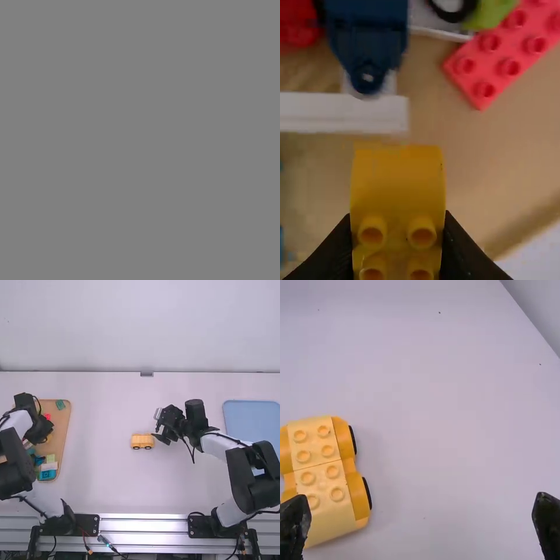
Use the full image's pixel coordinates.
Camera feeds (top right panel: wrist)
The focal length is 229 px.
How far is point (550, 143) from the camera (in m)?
0.137
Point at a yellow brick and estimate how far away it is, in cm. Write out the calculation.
Pixel: (398, 181)
Edges: (350, 210), (444, 214)
Apparent size = sqrt((444 - 350)**2 + (214 - 210)**2) = 94 px
Actual size ~ 3.1 cm
Distance = focal length * actual size / apparent size = 229 * 3.1 / 94 = 7.6 cm
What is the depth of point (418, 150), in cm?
8.3
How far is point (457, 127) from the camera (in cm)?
13.4
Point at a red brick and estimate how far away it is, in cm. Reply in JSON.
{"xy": [510, 55], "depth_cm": 11.4}
